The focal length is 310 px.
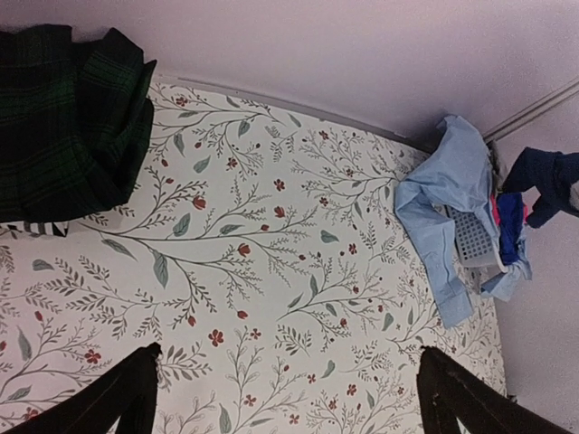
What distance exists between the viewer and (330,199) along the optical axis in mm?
454

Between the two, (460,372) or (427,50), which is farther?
(427,50)

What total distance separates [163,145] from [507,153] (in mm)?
842

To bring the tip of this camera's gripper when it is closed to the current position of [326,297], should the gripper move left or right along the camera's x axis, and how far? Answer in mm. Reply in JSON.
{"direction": "right", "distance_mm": 51}

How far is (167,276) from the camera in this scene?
29.4cm

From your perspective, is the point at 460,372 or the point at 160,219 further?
the point at 160,219

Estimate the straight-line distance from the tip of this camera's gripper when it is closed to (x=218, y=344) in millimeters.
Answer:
229

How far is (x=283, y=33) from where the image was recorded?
362mm

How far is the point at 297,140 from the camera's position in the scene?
0.463 metres

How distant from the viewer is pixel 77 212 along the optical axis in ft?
0.731

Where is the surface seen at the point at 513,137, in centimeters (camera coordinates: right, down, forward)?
(62.5, -20.7, 67.6)

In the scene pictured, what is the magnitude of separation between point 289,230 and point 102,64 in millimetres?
297

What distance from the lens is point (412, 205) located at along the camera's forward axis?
0.538m

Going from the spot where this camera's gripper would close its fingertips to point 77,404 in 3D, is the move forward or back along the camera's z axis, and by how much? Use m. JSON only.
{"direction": "back", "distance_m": 0.040}

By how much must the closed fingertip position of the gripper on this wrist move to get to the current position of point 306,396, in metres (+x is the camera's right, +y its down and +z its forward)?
(0.023, 0.165, 0.226)

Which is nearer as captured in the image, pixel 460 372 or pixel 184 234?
pixel 460 372

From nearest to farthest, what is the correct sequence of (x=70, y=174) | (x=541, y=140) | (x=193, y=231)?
(x=70, y=174) < (x=193, y=231) < (x=541, y=140)

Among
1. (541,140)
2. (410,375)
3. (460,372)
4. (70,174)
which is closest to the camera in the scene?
(460,372)

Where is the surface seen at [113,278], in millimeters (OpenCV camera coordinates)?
(-168, 63, 263)

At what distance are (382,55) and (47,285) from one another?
0.525m

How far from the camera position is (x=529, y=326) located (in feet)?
1.977

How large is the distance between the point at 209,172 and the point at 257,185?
6.5 centimetres

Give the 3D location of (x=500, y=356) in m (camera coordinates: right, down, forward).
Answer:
(0.546, 0.367, 0.597)

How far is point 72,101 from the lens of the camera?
0.214 m

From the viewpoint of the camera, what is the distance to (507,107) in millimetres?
601

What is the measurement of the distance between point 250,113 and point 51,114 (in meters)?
0.281

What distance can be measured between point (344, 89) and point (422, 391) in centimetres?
49.4
